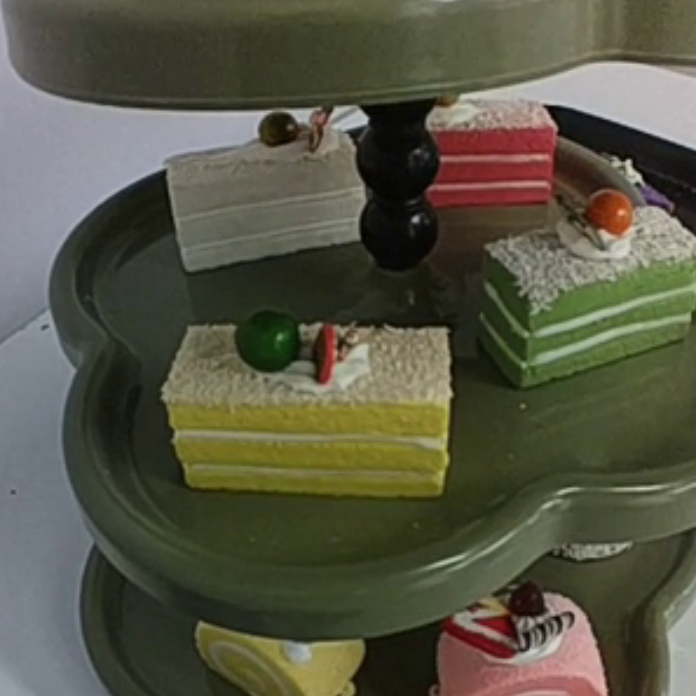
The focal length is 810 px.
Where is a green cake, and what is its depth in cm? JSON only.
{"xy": [568, 310], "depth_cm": 20.0}
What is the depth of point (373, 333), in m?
0.184
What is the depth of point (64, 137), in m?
0.489
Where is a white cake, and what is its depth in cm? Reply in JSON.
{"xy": [254, 200], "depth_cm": 26.5}
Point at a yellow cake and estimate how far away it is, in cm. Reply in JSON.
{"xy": [369, 434], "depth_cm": 18.0}
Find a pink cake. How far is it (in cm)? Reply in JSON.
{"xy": [521, 676], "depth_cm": 25.2}
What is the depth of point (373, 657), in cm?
30.6
